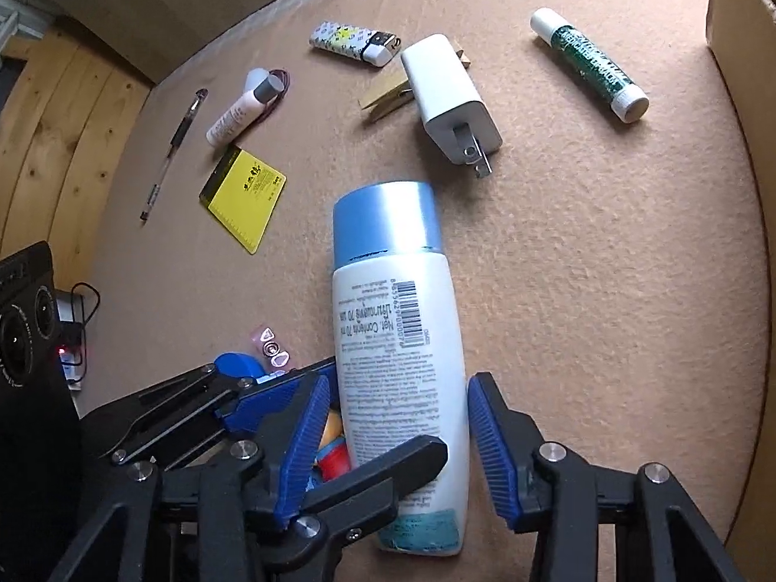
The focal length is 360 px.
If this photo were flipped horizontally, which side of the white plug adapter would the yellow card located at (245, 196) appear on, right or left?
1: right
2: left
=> 1
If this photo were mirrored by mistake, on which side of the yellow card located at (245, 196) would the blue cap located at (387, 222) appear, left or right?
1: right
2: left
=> 2
